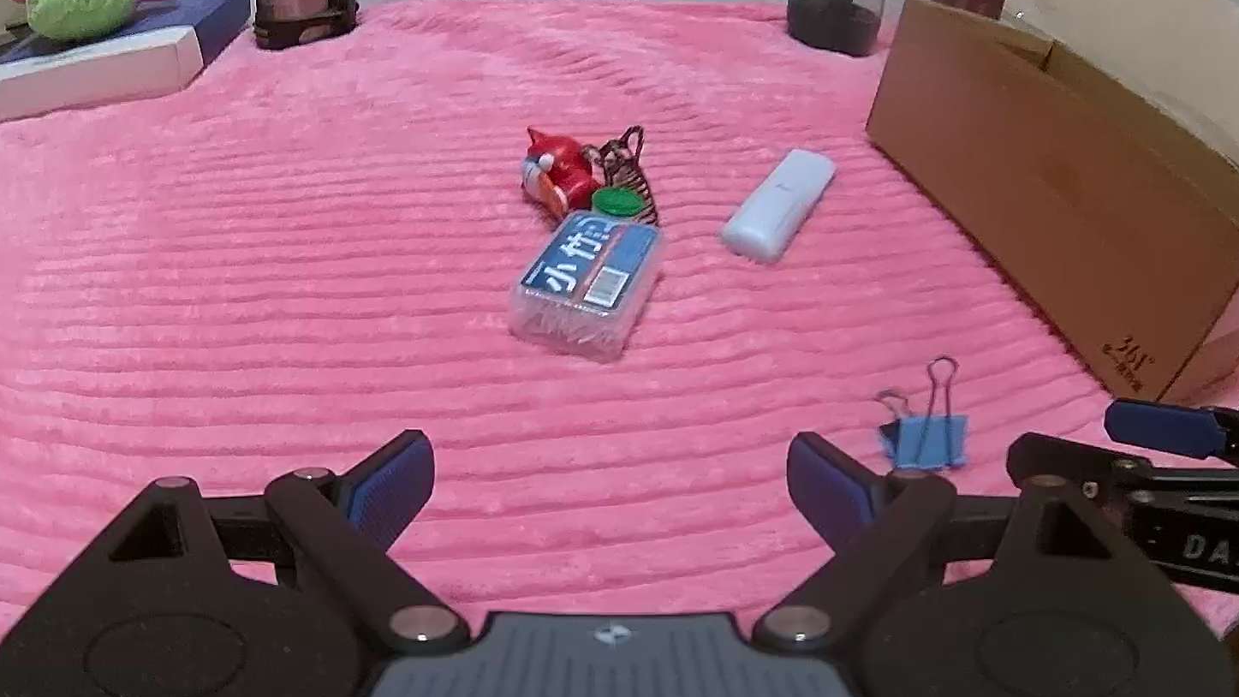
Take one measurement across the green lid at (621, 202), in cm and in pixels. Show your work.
True size: about 3.0 cm
Edge pixels: (592, 202), (644, 202)
Apparent size = 644 - 592 = 52 px
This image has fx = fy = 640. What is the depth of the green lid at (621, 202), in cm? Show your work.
Depth = focal length * true size / apparent size = 640 * 3.0 / 52 = 36.9 cm
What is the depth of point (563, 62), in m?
0.584
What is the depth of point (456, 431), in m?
0.260
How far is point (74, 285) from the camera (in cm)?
30.0
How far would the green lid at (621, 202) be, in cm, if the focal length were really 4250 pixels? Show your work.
Depth = focal length * true size / apparent size = 4250 * 3.0 / 52 = 245.2 cm
